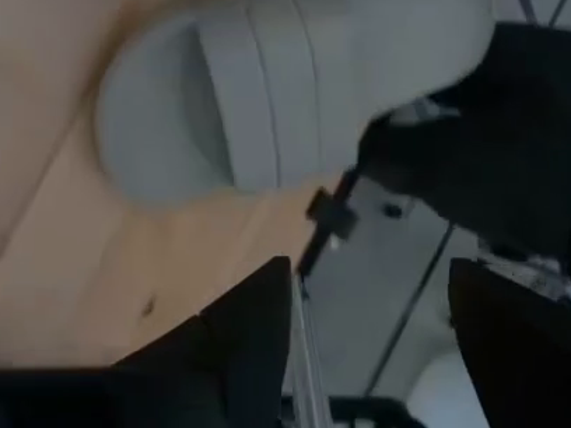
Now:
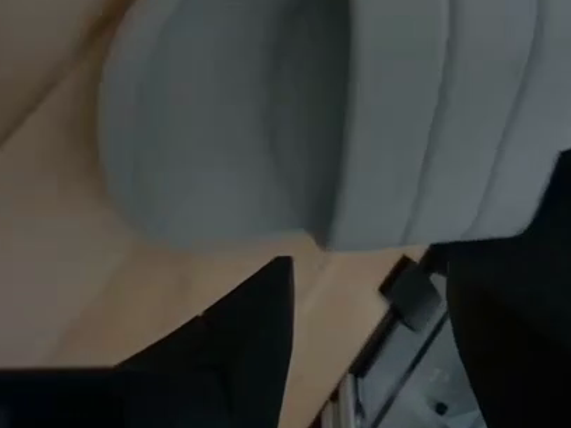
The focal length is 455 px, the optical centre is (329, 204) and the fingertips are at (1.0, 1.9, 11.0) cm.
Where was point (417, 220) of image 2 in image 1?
[282, 172]
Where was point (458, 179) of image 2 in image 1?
[297, 149]
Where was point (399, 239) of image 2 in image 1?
[276, 183]
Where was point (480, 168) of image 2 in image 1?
[309, 141]
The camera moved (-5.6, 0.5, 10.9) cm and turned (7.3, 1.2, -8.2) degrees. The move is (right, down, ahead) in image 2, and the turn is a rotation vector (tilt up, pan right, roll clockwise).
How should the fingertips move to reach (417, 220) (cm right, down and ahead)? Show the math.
Same point in image 1: (282, 172)
Lens distortion: small
With the camera's turn undone = (282, 172) rotated by (-7.3, -1.2, 8.2) degrees = (273, 223)
Parallax in x = 273 - 417 = -144 px
Pixels from centre = 273 - 329 = -56 px
Depth = (focal length * move right - pixels from centre * move ahead) / parallax = (455 * (-5.6) - (-56) * 10.9) / (-144) = (-2548 - (-610.4)) / (-144) = -1937.6 / (-144) = 13.5 cm
Right of the camera = (x - centre x) * depth / focal length = (417 - 329) * 13.5 / 455 = 2.6 cm
Down from the camera = (y - centre y) * depth / focal length = (220 - 204) * 13.5 / 455 = 0.5 cm
Offset = (right, down, depth) - fingertips = (2.6, 0.5, 13.5) - (1.0, 1.9, 11.0) = (1.6, -1.4, 2.5) cm
Between the fingers? no
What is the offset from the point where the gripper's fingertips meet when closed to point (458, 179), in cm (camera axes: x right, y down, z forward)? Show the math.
Same point in image 1: (297, 149)
Lens distortion: small
With the camera's turn undone = (297, 149) rotated by (-7.3, -1.2, 8.2) degrees = (292, 202)
Parallax in x = 292 - 458 = -166 px
Pixels from centre = 292 - 329 = -37 px
Depth = (focal length * move right - pixels from centre * move ahead) / parallax = (455 * (-5.6) - (-37) * 10.9) / (-166) = (-2548 - (-403.3)) / (-166) = -2144.7 / (-166) = 12.9 cm
Right of the camera = (x - centre x) * depth / focal length = (458 - 329) * 12.9 / 455 = 3.7 cm
Down from the camera = (y - centre y) * depth / focal length = (179 - 204) * 12.9 / 455 = -0.7 cm
Offset = (right, down, depth) - fingertips = (3.7, -0.7, 12.9) - (1.0, 1.9, 11.0) = (2.7, -2.6, 1.9) cm
Between the fingers? no
